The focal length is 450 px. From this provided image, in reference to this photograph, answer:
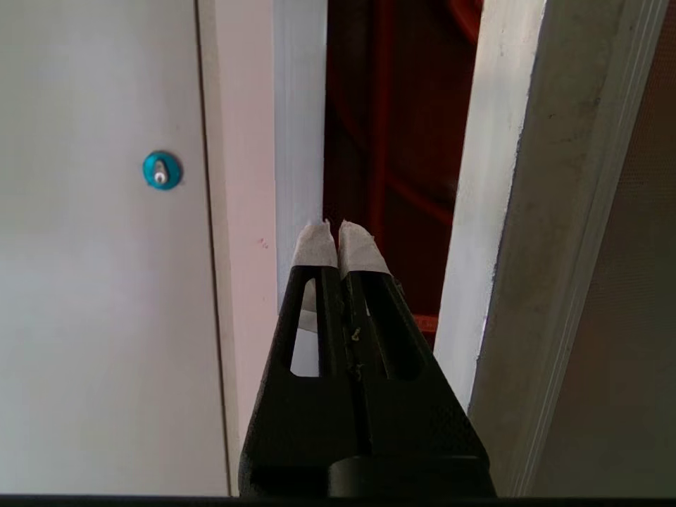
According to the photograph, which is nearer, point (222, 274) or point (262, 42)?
point (262, 42)

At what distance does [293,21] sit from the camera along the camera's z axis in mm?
312

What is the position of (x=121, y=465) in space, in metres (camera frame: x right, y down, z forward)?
(-0.377, 0.369, 0.754)

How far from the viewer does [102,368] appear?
0.686 meters

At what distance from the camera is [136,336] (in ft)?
2.185

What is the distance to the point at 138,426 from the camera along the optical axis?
725 mm

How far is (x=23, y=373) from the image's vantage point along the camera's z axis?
69.0cm

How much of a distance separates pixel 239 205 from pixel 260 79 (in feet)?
0.500

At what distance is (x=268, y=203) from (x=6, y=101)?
363mm

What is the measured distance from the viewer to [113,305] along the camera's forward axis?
0.648 metres

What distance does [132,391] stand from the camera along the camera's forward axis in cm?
70.1

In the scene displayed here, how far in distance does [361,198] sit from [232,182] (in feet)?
0.595

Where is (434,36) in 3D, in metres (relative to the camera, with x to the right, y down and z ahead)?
(0.097, -0.223, 0.477)

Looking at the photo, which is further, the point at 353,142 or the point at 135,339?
the point at 135,339

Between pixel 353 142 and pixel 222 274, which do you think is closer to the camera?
pixel 353 142

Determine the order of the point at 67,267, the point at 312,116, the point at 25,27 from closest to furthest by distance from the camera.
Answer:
the point at 312,116 → the point at 25,27 → the point at 67,267

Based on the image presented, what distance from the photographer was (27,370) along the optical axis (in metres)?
0.687

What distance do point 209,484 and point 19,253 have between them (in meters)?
0.490

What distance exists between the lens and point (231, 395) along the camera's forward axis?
67.1 cm

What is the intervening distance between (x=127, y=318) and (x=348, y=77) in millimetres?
476

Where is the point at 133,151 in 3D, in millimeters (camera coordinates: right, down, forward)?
(-266, -132, 569)

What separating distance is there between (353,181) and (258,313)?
25.4cm

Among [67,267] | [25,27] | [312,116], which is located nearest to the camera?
[312,116]
